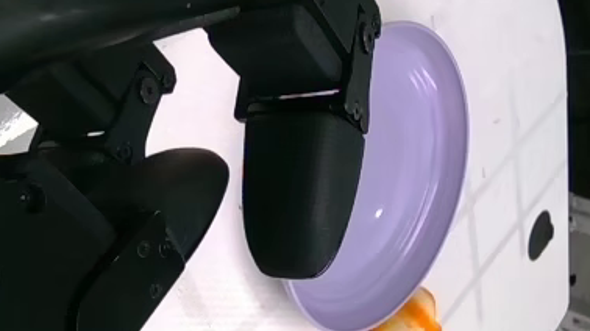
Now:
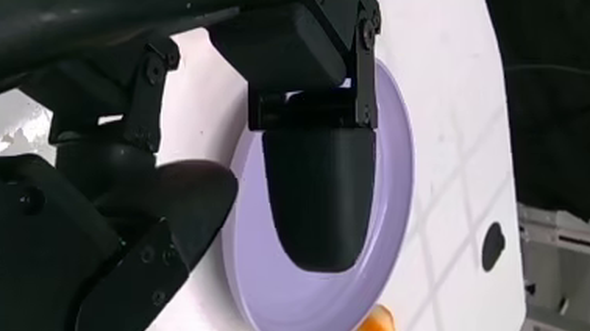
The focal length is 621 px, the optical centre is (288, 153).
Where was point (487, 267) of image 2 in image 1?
[533, 256]
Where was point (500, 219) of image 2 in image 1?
[550, 208]
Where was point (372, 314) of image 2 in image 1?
[414, 296]
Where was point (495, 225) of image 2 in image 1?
[544, 214]
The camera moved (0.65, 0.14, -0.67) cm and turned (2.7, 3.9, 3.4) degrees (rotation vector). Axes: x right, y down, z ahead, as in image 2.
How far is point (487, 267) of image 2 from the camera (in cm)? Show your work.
Same point in image 1: (533, 256)
Lens distortion: small
With the camera's turn undone = (533, 256) rotated by (-2.7, -3.9, -3.4) degrees = (494, 270)
Disparity in x = 494 - 487 = 7 px, too small to triangulate
Depth by eye ≈ 71.8 cm
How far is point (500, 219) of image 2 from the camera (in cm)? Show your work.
Same point in image 1: (550, 208)
Lens distortion: small
With the camera's turn undone = (550, 208) rotated by (-2.7, -3.9, -3.4) degrees = (506, 222)
Disparity in x = 506 - 500 = 6 px, too small to triangulate
Depth by eye ≈ 72.5 cm
